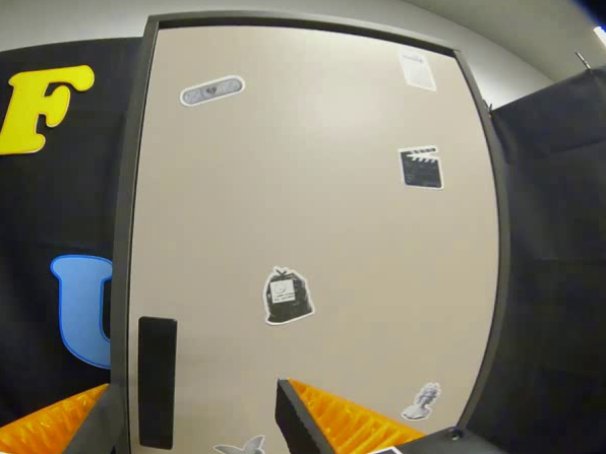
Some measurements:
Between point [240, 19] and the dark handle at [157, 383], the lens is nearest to the dark handle at [157, 383].
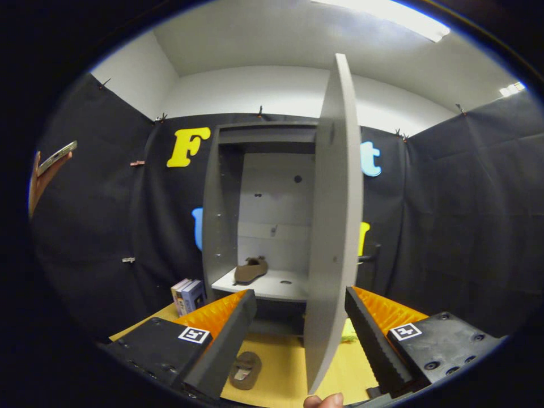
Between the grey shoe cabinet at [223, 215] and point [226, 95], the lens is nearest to the grey shoe cabinet at [223, 215].
